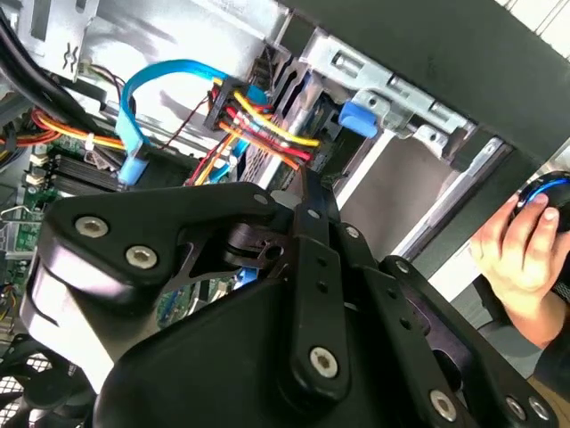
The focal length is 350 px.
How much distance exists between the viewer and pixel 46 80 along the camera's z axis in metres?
0.18

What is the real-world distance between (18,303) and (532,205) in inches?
21.69

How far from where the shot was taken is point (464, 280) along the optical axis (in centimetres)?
46.7

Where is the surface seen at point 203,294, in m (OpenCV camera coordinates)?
(-0.074, 0.076, 0.322)

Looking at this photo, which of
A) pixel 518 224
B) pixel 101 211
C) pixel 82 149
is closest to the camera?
pixel 101 211

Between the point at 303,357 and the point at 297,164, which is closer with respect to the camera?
the point at 303,357

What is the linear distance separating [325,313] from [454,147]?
0.12 m

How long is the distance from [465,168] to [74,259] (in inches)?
6.15

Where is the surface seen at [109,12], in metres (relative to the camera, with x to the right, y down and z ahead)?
(-0.127, -0.145, 0.254)

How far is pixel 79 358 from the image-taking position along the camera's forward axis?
0.07 metres

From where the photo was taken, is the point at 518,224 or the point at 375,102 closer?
the point at 375,102

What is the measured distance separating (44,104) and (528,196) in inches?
16.65

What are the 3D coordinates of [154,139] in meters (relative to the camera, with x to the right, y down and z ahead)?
(-0.115, -0.064, 0.311)

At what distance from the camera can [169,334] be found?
6.3 centimetres

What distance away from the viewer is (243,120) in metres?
0.15

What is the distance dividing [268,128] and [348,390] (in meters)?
0.12

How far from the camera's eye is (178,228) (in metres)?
0.08

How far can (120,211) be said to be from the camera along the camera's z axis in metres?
0.08

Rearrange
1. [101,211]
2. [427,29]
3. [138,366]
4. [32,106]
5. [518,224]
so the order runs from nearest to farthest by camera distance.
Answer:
[138,366] < [101,211] < [427,29] < [32,106] < [518,224]

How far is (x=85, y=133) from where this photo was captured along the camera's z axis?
0.657ft

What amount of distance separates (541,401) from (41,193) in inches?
14.40

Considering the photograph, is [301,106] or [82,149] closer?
[301,106]

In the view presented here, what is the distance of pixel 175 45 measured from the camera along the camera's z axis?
27.1 cm
